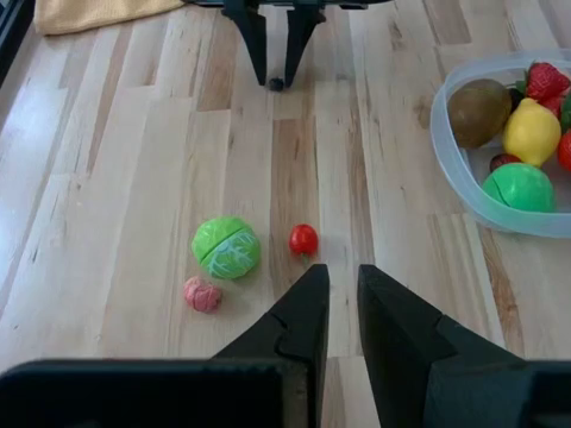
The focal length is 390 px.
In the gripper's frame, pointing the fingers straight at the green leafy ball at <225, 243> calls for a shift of 7.5cm left and 5.7cm down.
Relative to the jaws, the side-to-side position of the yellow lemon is 16.3cm right.
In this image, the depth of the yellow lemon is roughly 30.5cm.
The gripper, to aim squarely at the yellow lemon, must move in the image up.
